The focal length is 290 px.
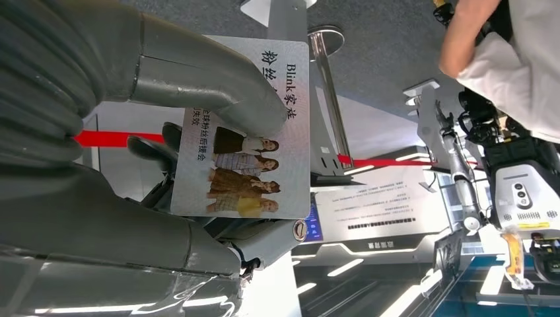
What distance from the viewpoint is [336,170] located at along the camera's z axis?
1287 millimetres

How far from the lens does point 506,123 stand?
160.5 cm

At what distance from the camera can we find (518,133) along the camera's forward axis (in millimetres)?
1573
